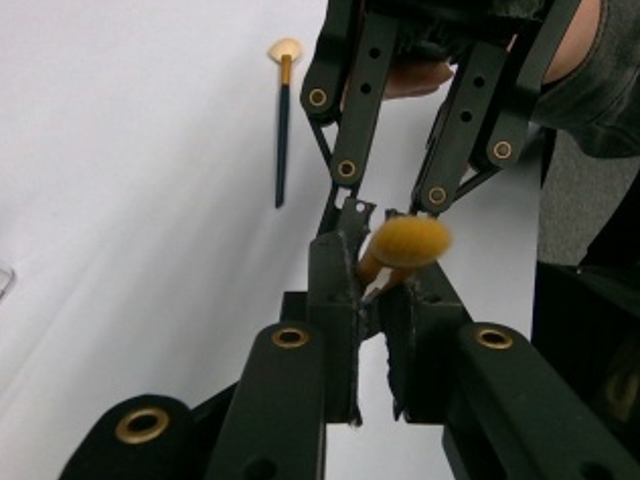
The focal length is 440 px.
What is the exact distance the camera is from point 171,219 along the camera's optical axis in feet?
0.900

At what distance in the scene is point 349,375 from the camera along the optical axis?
0.262 feet

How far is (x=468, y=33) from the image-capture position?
0.133 meters

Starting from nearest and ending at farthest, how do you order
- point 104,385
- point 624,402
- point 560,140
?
point 104,385, point 624,402, point 560,140

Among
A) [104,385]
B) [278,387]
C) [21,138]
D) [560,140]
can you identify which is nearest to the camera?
[278,387]

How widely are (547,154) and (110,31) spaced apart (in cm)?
36.4

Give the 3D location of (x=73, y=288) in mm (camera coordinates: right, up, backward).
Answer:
(-138, -27, -246)

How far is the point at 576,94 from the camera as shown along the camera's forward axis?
226 millimetres

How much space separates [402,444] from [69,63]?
348mm

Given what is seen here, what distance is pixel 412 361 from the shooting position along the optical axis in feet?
0.260

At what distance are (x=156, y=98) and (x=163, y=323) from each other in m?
0.174

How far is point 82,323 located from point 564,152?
1.322m

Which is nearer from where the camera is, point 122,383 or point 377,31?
point 377,31

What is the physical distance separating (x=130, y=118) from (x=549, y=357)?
384 millimetres

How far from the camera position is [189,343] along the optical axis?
23.8cm

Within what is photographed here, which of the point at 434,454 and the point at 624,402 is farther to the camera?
the point at 624,402

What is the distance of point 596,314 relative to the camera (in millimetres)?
375

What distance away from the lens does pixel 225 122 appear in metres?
0.318

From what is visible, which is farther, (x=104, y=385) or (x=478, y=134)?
(x=104, y=385)

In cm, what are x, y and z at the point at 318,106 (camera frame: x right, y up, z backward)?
(0.0, 4.2, -13.9)

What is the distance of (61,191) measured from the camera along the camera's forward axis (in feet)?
0.904

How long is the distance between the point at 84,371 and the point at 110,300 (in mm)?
39

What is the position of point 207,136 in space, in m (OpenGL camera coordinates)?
(-0.079, 0.073, -0.309)
